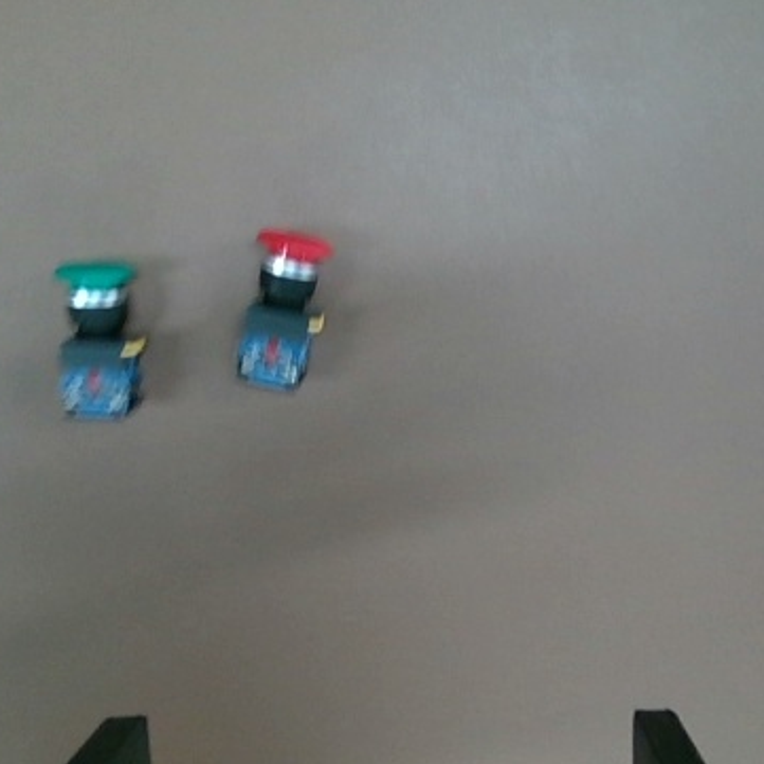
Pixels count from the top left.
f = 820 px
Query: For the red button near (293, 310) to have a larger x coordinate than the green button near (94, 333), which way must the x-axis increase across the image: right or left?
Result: right
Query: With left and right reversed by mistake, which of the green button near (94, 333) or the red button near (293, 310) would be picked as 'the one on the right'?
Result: the green button
